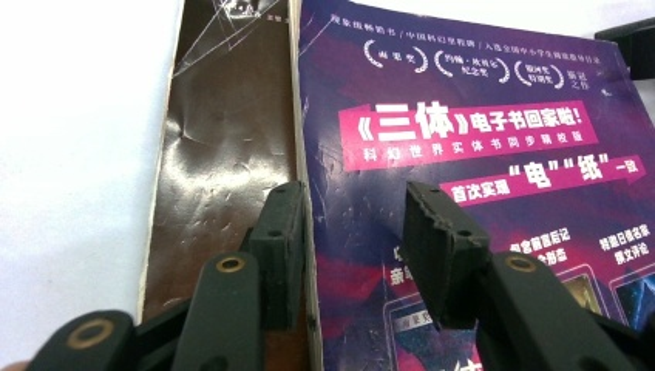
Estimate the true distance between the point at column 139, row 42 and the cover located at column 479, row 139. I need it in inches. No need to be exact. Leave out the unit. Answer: 5
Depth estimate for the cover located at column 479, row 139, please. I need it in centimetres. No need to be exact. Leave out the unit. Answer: 13
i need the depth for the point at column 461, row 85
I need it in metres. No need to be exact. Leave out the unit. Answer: 0.14
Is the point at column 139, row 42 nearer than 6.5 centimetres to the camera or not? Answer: No
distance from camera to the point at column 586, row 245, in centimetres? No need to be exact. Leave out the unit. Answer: 13
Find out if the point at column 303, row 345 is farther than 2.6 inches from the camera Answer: Yes
